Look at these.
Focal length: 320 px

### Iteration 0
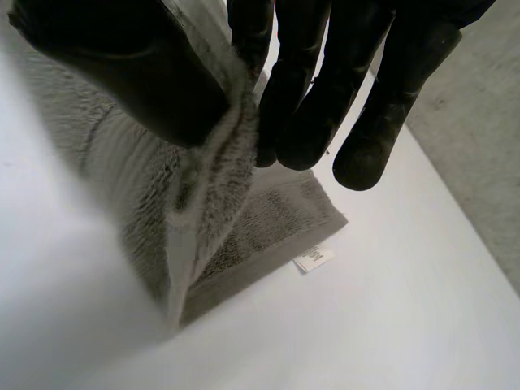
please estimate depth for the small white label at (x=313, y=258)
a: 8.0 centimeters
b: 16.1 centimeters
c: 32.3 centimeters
c: 32.3 centimeters
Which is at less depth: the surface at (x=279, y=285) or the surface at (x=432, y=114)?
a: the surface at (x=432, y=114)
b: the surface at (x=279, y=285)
b: the surface at (x=279, y=285)
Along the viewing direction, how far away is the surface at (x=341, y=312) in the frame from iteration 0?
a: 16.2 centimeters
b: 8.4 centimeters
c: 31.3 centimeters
c: 31.3 centimeters
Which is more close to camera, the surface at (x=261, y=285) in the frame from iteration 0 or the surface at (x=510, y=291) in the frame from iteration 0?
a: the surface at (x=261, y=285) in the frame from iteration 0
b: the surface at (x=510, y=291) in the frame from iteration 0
a: the surface at (x=261, y=285) in the frame from iteration 0

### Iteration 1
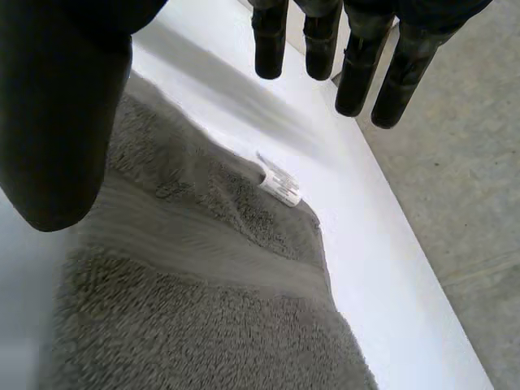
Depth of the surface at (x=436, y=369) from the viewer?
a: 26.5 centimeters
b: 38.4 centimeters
b: 38.4 centimeters
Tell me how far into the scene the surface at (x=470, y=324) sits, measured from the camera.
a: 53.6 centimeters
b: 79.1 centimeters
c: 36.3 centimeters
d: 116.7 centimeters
a: 53.6 centimeters
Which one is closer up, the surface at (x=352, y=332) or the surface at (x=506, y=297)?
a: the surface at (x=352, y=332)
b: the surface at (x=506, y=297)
a: the surface at (x=352, y=332)
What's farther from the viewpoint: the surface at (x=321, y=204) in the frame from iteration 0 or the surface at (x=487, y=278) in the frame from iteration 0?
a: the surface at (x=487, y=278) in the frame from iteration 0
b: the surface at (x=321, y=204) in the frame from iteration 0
a: the surface at (x=487, y=278) in the frame from iteration 0
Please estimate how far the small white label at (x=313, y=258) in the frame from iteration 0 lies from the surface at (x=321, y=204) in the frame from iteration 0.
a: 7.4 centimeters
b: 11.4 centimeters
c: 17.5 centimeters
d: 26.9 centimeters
a: 7.4 centimeters
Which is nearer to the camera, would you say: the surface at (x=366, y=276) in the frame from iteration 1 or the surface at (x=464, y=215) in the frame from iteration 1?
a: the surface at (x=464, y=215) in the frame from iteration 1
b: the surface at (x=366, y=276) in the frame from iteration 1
b: the surface at (x=366, y=276) in the frame from iteration 1
